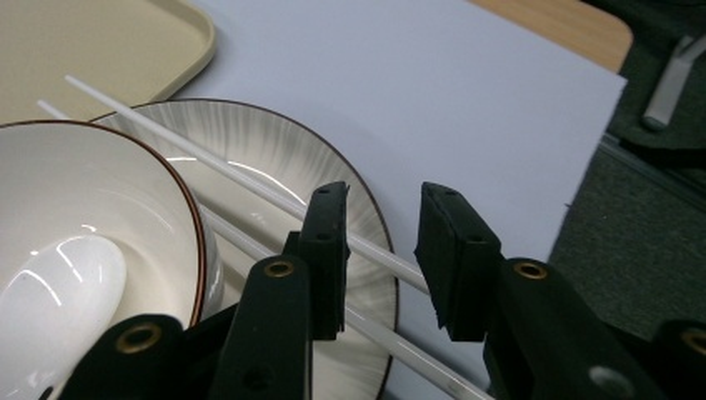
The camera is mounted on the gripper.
Between the point at x=37, y=107 and the point at x=513, y=245, what's closest to the camera? Answer: The point at x=513, y=245 is nearer the lens.
Between the point at x=182, y=24 and the plate at x=250, y=150, what's closest to the camera? Answer: The plate at x=250, y=150 is nearer the lens.
Between the point at x=490, y=260 and the point at x=215, y=209, what's closest to the camera? Answer: The point at x=490, y=260 is nearer the lens.
Between the point at x=565, y=197 and the point at x=575, y=307, what's closest to the camera? Answer: The point at x=575, y=307 is nearer the lens.
Let me check the distance from the plate at x=250, y=150 to the point at x=490, y=260. Answer: Straight line: 0.222 m.
Checking: how far is the point at x=513, y=245 from the point at x=565, y=197? Answer: It's about 0.063 m.
